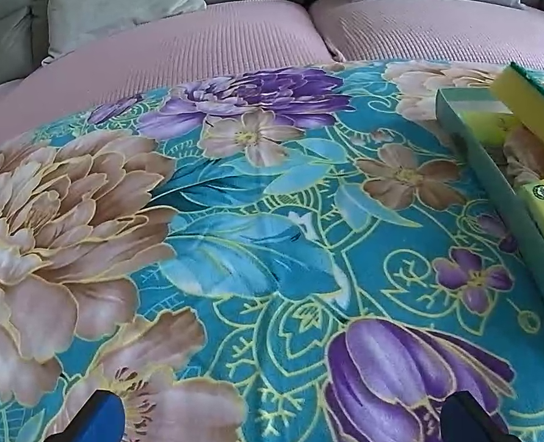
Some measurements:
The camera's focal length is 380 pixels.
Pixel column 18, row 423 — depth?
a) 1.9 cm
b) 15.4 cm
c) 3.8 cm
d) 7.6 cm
b) 15.4 cm
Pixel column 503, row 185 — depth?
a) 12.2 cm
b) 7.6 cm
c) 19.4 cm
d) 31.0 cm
c) 19.4 cm
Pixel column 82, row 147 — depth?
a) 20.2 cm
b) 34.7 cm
b) 34.7 cm
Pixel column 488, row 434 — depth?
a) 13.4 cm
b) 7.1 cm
b) 7.1 cm
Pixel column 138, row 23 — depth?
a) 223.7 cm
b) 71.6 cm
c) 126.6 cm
b) 71.6 cm
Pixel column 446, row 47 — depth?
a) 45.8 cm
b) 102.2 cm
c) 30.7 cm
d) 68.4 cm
a) 45.8 cm
